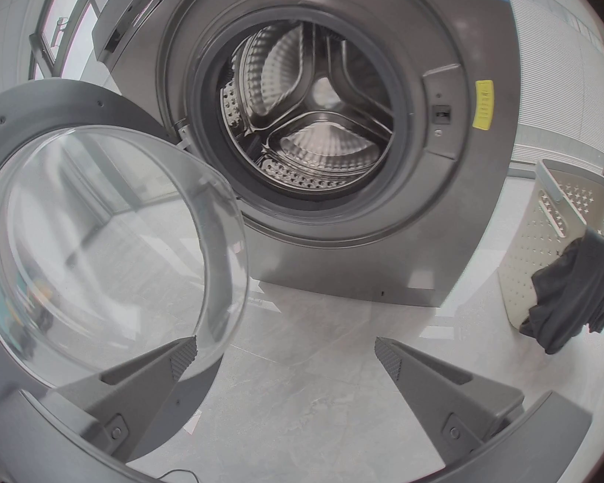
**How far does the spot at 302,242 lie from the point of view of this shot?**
0.409 m

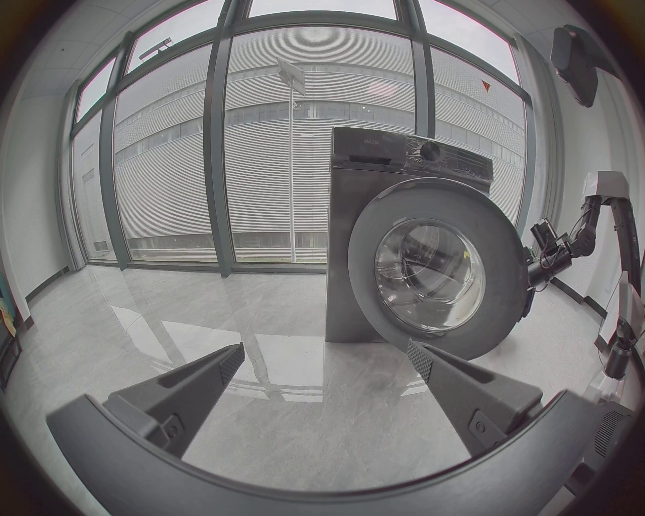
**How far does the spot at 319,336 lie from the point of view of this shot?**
0.799 m

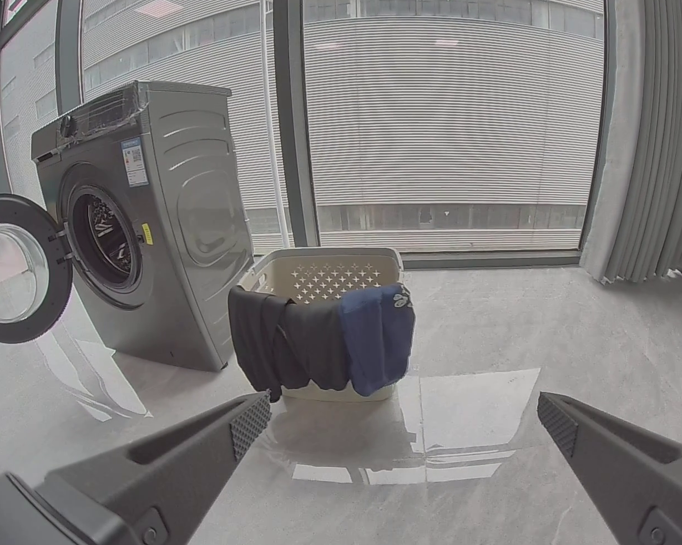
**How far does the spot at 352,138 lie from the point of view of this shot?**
1.223 m

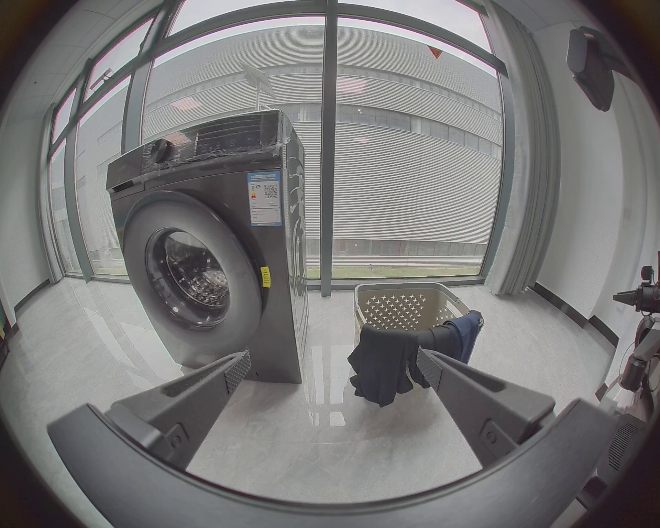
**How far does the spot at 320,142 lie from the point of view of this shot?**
0.905 m

